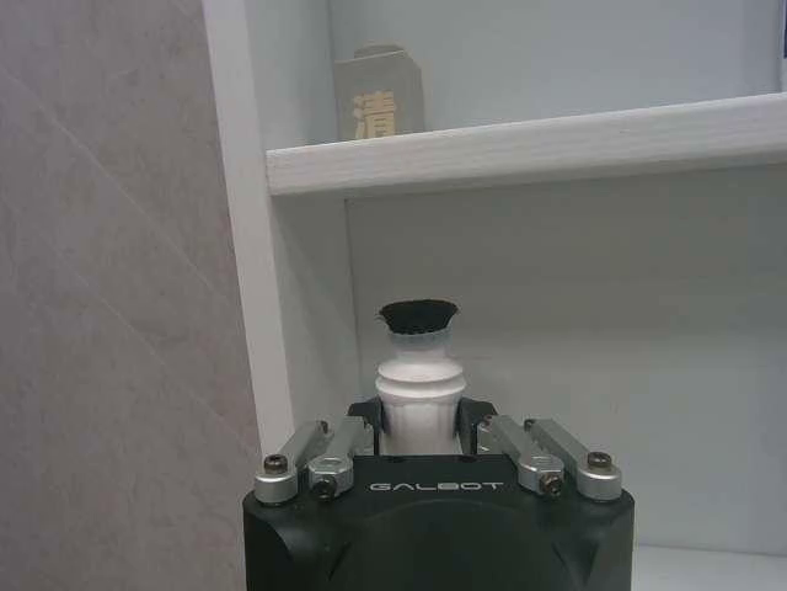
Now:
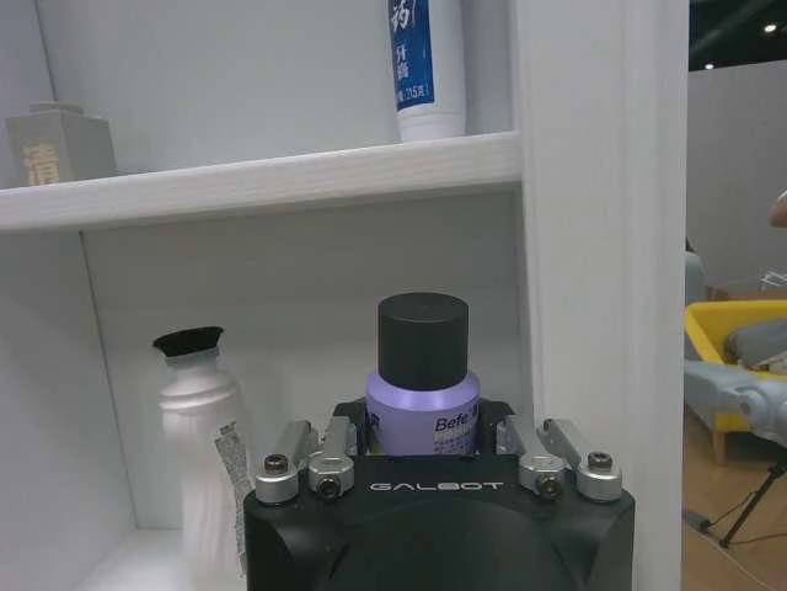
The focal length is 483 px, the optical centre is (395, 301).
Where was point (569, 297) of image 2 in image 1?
out of view
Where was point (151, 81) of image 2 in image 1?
[448, 27]
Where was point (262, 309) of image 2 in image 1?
[549, 288]
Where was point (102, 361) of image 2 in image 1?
[355, 341]
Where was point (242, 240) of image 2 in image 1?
[534, 210]
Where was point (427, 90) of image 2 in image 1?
out of view
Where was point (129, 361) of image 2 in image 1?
[381, 341]
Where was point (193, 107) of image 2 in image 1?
[496, 57]
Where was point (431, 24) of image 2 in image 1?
out of view
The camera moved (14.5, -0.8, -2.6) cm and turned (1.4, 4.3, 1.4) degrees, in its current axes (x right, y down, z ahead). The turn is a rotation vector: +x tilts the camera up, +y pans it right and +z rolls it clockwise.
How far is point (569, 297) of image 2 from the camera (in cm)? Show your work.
Match in image 1: out of view, so can't triangulate
Depth ≈ 16.3 cm
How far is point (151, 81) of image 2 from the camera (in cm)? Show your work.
Match in image 1: (448, 27)
Lens distortion: small
With the camera's turn undone = (448, 27) rotated by (-1.4, -4.3, -1.4) degrees = (405, 43)
Parallax in x = 405 − 151 = 254 px
Pixels from centre = 405 − 395 = 10 px
Depth = (focal length × move right − pixels from centre × move ahead) ÷ parallax = (483 × 14.5 − 10 × (-2.6)) ÷ 254 = (7003.5 − (-26)) ÷ 254 = 7029.5 ÷ 254 = 27.7 cm
